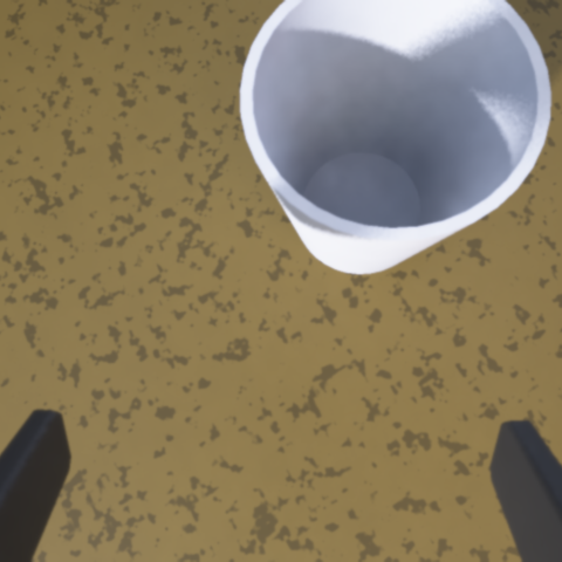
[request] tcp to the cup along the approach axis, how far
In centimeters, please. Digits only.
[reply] 12.5
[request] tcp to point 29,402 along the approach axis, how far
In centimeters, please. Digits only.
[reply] 8.7
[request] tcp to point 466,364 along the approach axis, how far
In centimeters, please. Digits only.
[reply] 9.1
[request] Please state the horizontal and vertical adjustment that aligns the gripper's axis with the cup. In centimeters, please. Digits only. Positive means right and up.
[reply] 3.9, 3.5
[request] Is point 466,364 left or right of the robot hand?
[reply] right
